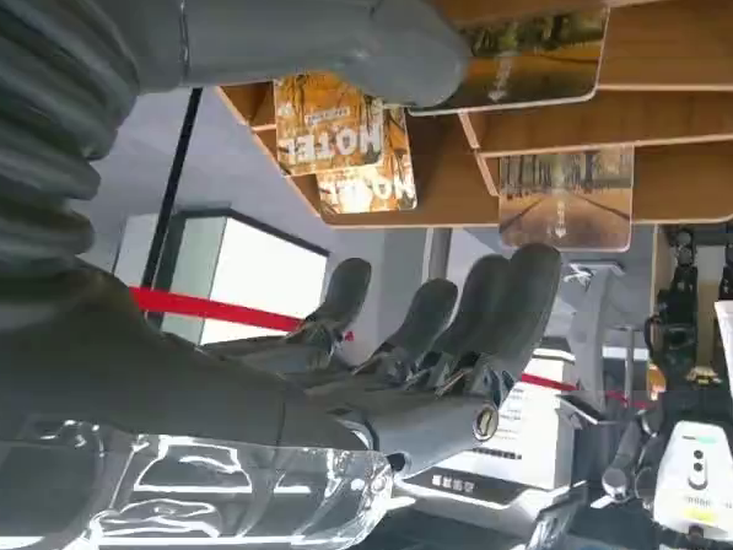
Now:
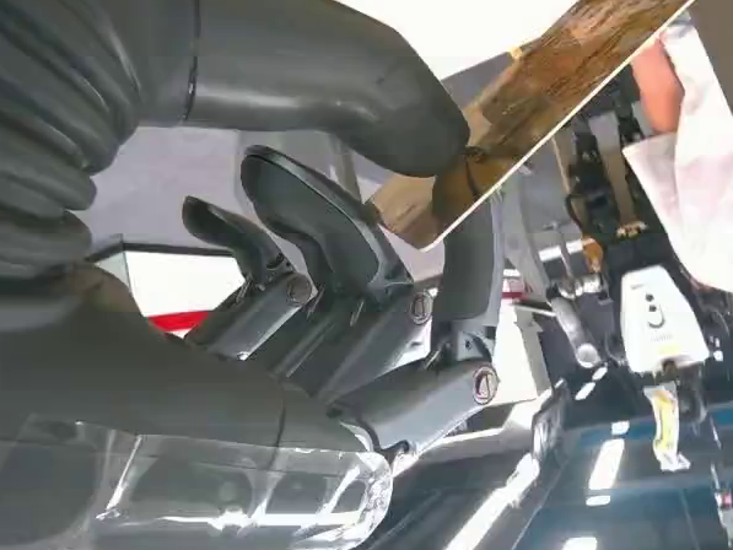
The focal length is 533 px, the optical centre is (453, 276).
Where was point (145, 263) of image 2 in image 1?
[242, 230]
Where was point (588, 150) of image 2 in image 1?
[686, 281]
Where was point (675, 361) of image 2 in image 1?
[704, 531]
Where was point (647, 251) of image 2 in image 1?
[712, 406]
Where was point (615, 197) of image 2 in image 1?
[697, 336]
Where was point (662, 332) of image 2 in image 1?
[700, 494]
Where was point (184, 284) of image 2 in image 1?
[268, 261]
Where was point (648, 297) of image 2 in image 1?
[697, 454]
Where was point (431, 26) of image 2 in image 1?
hidden
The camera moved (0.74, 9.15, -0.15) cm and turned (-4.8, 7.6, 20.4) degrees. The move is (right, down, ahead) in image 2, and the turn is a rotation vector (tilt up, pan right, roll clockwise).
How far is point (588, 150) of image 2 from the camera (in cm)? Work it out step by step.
Match in image 1: (686, 281)
Lens distortion: small
With the camera's turn undone = (686, 281) rotated by (4.8, -7.6, -20.4) degrees = (589, 171)
Disparity in y = 171 - 150 = 21 px
Pixels from centre = 171 - 276 = -105 px
Depth = (focal length * move down - pixels from centre * move ahead) / disparity = (533 * 9.15 - (-105) * (-0.15)) / 21 = (4876.95 - 15.75) / 21 = 4861.2 / 21 = 231.5 cm
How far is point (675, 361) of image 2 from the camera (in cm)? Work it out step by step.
Match in image 1: (704, 531)
Lens distortion: small
With the camera's turn undone = (704, 531) rotated by (4.8, -7.6, -20.4) degrees = (676, 385)
Disparity in y = 385 - 361 = 24 px
Pixels from centre = 385 - 276 = 109 px
Depth = (focal length * move down - pixels from centre * move ahead) / disparity = (533 * 9.15 - 109 * (-0.15)) / 24 = (4876.95 - (-16.35)) / 24 = 4893.3 / 24 = 203.9 cm
